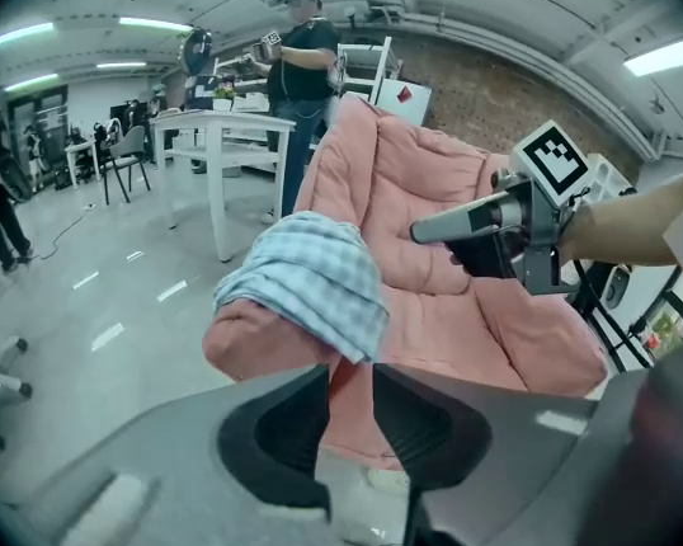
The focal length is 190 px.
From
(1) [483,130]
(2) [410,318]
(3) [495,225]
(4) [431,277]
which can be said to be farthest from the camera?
(1) [483,130]

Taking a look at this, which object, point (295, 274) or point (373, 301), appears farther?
point (373, 301)

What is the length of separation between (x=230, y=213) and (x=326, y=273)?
178.5cm

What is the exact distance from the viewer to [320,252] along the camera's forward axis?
0.183m

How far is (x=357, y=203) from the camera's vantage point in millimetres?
463

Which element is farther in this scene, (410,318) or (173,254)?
(173,254)

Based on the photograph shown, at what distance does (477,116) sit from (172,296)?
347.9cm

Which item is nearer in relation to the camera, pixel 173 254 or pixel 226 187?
pixel 173 254

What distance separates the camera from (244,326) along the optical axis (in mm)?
128

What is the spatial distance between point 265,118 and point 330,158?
2.619 ft

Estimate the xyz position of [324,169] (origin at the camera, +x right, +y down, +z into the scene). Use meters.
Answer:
(-0.037, -0.215, 0.369)

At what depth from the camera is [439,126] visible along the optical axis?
1989 mm

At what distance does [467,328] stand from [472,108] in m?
2.922

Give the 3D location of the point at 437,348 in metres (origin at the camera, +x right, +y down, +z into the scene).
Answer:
(0.218, 0.175, 0.396)

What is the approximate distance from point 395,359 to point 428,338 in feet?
0.359

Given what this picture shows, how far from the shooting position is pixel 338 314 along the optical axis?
16.9 cm

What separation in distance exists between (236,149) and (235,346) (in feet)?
4.392

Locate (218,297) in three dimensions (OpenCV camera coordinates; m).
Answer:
(-0.104, 0.021, 0.148)

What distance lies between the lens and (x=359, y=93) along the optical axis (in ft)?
5.601

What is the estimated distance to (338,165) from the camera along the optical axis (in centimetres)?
38.9

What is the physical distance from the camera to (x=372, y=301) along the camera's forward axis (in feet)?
0.648

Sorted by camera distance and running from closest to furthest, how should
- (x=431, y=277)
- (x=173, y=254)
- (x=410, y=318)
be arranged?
(x=410, y=318)
(x=431, y=277)
(x=173, y=254)

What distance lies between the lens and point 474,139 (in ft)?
6.167
